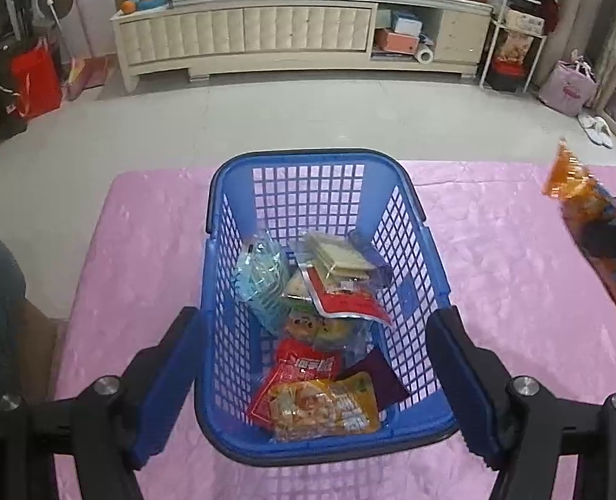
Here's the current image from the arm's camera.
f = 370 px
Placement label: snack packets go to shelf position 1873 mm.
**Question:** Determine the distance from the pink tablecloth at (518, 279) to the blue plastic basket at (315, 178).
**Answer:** 27.6 cm

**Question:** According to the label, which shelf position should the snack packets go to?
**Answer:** The snack packets should go to shelf position 1873 mm.

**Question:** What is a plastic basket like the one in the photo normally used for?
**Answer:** It is normally used for holding and carrying things.

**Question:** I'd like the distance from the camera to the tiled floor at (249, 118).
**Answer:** 128.4 cm

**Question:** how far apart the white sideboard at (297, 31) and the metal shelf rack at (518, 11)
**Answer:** 104.0 cm

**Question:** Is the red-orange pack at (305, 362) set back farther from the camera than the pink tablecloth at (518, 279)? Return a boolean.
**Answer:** false

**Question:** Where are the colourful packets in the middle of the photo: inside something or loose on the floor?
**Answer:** The packets are inside the blue basket.

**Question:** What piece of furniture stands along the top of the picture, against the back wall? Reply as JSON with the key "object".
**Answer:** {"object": "cabinet"}

